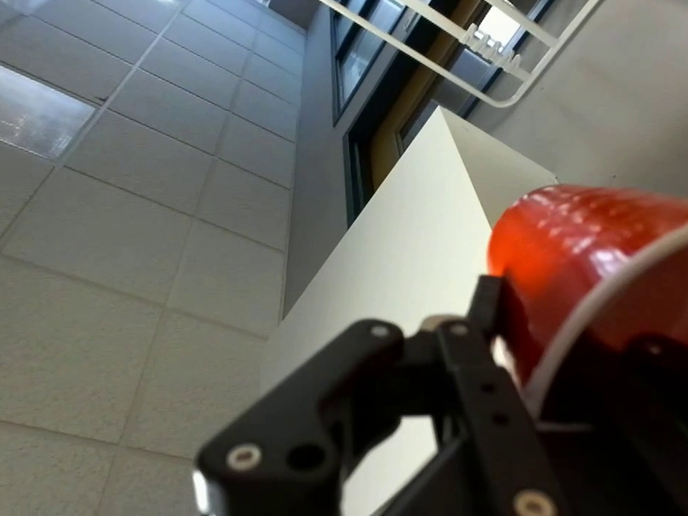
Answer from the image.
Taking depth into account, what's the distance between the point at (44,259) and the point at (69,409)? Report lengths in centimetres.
About 50.0cm.
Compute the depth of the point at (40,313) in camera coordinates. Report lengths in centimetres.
About 147.3cm.
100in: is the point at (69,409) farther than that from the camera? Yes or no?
No.
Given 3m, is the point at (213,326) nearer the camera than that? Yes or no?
Yes.
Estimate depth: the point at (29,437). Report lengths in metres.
About 1.240m.
